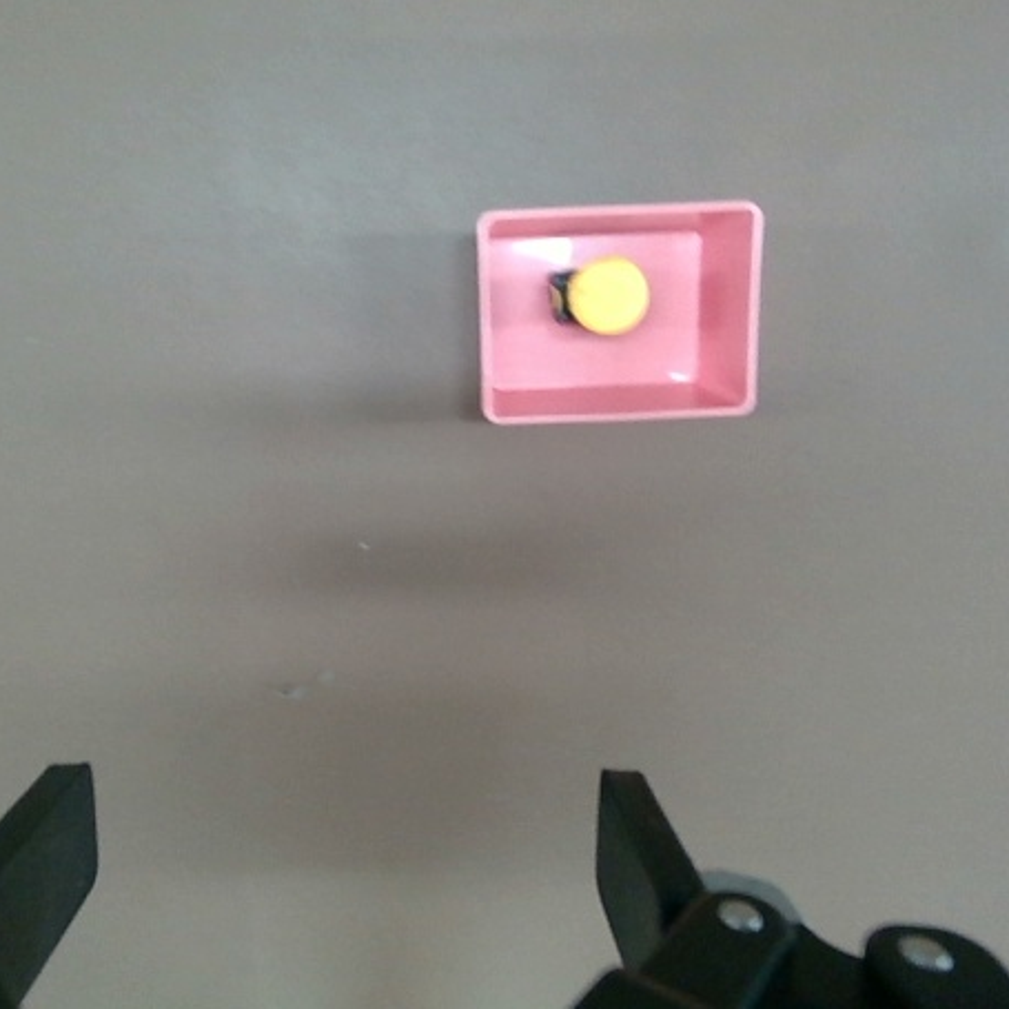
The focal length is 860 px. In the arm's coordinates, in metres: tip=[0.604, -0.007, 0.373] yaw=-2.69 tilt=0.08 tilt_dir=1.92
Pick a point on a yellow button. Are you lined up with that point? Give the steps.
Yellow button: at (610, 293)
Going straight down, the gripper lands at: (392, 460)
Gap right in the image ≈ 0.115 m
Gap up in the image ≈ 0.098 m
Image right, in the arm's axes = (cos(yaw), sin(yaw)) = (cos(-2.69), sin(-2.69)) = (-0.900, -0.436)
Image up, in the arm's axes = (-sin(yaw), cos(yaw)) = (0.436, -0.900)
Move = gap right × image right + gap up × image up = 0.115 × (-0.900, -0.436) + 0.098 × (0.436, -0.900) = (-0.061, -0.138) m
Goal = tip + move = (0.604, -0.007) + (-0.061, -0.138) = (0.543, -0.145) m
Length of the move = √((-0.061)² + (-0.138)²) = 0.151 m
Lined up (within 0.02 m)? 0.151 ≥ 0.02, so no
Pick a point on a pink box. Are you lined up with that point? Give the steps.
Pink box: at (684, 364)
Going straight down, the gripper lands at: (392, 460)
Gap right in the image ≈ 0.180 m
Gap up in the image ≈ 0.056 m
Image right, in the arm's axes = (cos(yaw), sin(yaw)) = (cos(-2.69), sin(-2.69)) = (-0.900, -0.436)
Image up, in the arm's axes = (-sin(yaw), cos(yaw)) = (0.436, -0.900)
Move = gap right × image right + gap up × image up = 0.180 × (-0.900, -0.436) + 0.056 × (0.436, -0.900) = (-0.138, -0.129) m
Goal = tip + move = (0.604, -0.007) + (-0.138, -0.129) = (0.466, -0.136) m
Length of the move = √((-0.138)² + (-0.129)²) = 0.189 m
Lined up (within 0.02 m)? 0.189 ≥ 0.02, so no
